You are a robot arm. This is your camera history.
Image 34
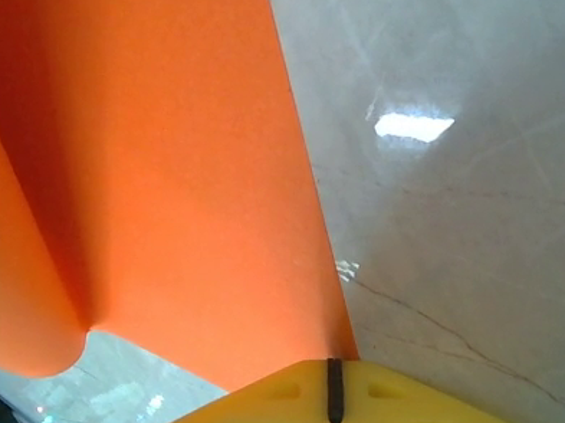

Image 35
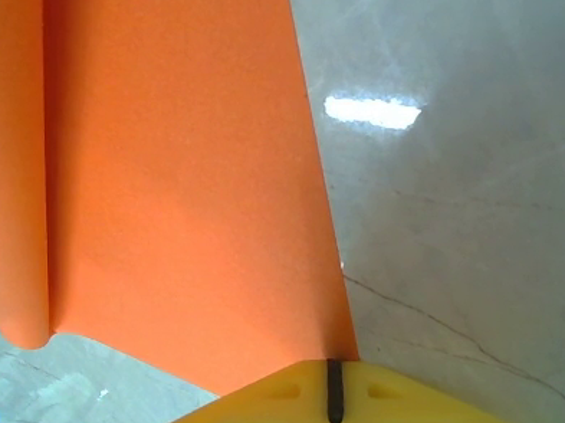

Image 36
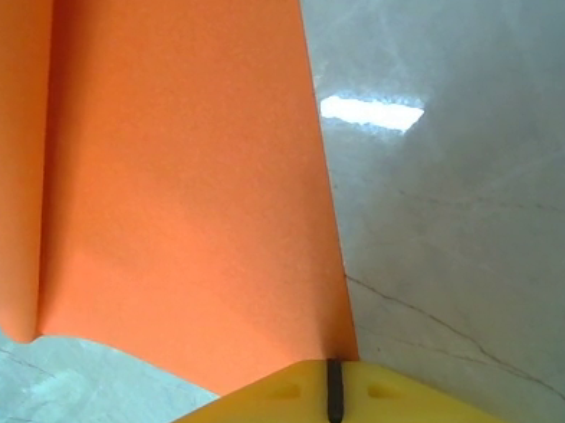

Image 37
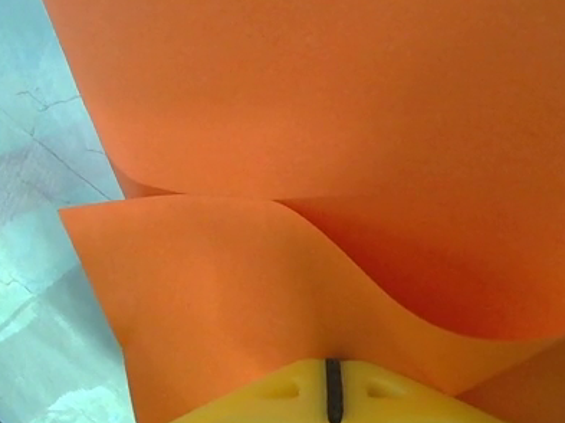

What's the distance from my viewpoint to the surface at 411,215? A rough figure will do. 7 cm.
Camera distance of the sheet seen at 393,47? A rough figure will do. 6 cm.
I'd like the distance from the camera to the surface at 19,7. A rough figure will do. 11 cm.
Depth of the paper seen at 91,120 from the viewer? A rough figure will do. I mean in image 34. 10 cm.
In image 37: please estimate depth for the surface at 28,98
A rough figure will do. 12 cm.
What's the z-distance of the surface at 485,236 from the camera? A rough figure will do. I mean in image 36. 6 cm.
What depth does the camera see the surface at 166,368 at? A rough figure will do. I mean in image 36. 13 cm.
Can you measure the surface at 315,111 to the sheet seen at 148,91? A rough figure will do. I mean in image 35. 3 cm.
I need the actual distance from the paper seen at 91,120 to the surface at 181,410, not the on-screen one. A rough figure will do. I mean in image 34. 9 cm.
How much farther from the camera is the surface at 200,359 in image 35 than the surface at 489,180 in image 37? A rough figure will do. 6 cm.
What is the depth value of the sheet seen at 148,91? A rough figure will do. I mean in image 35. 8 cm.
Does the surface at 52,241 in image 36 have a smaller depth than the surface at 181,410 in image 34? Yes.
